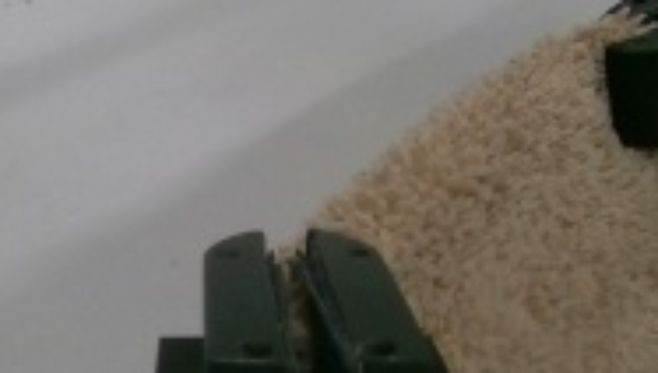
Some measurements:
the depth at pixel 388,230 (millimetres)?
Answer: roughly 121 millimetres
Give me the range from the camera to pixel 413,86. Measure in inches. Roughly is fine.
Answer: roughly 9 inches
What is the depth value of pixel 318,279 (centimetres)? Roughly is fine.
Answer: roughly 9 centimetres
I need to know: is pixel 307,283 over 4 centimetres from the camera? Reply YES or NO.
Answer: YES
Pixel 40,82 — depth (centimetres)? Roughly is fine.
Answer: roughly 19 centimetres
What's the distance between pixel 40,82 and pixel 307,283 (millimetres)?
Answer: roughly 127 millimetres
